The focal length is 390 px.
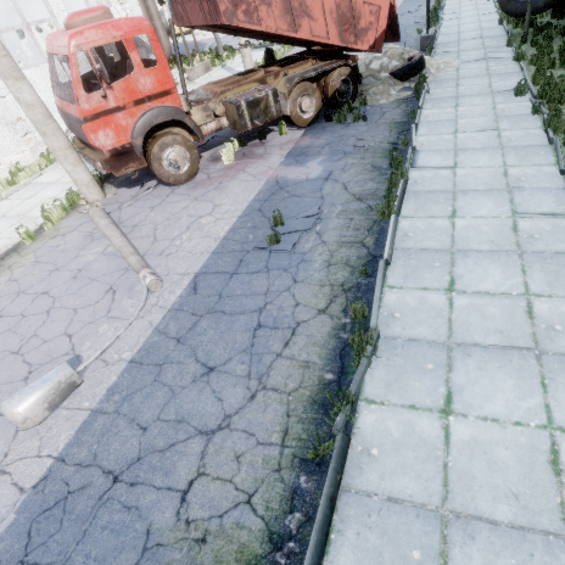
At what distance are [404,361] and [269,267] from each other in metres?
3.06

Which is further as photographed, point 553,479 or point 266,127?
point 266,127

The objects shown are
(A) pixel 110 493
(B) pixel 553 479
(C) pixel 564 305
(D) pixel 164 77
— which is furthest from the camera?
(D) pixel 164 77

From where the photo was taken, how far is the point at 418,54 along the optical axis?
13.2 meters

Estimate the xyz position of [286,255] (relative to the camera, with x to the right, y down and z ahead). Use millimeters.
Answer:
(105, -510, 7147)

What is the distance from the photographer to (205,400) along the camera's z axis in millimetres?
5125

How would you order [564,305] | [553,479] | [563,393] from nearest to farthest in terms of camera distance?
[553,479] < [563,393] < [564,305]

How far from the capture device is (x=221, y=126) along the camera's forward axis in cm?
1084

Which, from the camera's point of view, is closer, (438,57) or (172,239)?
(172,239)

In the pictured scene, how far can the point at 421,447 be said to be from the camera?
13.1 ft

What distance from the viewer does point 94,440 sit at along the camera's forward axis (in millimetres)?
5076

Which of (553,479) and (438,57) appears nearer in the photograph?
(553,479)

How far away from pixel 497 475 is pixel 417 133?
8865 millimetres

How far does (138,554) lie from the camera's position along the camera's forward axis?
3.94 meters

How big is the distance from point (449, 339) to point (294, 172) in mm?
6332

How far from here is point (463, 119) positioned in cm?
1010

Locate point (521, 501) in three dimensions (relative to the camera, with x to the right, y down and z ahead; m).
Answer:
(2.18, 1.98, 3.40)

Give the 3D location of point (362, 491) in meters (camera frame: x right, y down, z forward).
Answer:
(0.80, 2.05, 3.82)

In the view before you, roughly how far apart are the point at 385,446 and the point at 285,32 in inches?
408

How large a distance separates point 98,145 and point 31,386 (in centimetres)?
578

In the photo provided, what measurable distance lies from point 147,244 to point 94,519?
547cm

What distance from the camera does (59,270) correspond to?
8.53 metres

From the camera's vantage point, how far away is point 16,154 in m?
14.7
